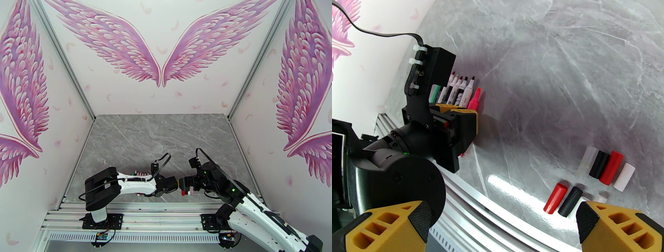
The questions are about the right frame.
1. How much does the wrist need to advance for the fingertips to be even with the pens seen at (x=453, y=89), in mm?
258
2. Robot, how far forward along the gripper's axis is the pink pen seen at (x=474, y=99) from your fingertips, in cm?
22.6
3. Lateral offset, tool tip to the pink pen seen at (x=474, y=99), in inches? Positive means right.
-1.9
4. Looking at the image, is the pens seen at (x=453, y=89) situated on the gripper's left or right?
left
